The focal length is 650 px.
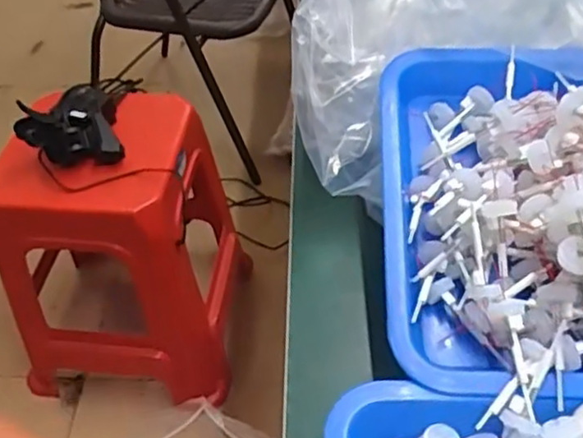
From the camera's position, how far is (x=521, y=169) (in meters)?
0.44

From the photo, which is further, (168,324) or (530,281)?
(168,324)

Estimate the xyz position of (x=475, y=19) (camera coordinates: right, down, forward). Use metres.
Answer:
(0.143, -0.156, 0.518)

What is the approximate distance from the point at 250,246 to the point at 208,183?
0.879ft

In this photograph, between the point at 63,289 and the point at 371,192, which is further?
the point at 63,289

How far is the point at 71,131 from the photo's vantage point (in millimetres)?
953

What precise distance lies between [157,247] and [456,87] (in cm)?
60.3

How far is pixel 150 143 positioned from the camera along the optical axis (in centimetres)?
114.1

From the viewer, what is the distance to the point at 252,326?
1.34 m

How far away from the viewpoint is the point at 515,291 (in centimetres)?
39.8

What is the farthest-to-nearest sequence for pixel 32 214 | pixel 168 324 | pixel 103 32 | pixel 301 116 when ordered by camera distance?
pixel 103 32 → pixel 168 324 → pixel 32 214 → pixel 301 116

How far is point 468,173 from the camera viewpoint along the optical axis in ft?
1.40

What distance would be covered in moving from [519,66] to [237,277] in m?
1.00

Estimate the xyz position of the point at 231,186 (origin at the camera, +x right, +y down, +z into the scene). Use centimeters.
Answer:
(-16.6, -8.9, 176.4)

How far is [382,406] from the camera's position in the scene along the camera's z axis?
37.7 cm

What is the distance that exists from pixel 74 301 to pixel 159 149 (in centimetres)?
54.5

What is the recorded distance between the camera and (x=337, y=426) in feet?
1.17

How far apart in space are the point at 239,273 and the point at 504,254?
104.4cm

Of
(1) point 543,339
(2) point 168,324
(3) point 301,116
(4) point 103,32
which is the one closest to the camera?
(1) point 543,339

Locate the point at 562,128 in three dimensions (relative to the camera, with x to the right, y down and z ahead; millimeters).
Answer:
(169, -57, 419)

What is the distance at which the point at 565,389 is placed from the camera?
14.68 inches

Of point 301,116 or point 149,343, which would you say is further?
point 149,343

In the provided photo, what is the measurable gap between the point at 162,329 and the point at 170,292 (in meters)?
0.08
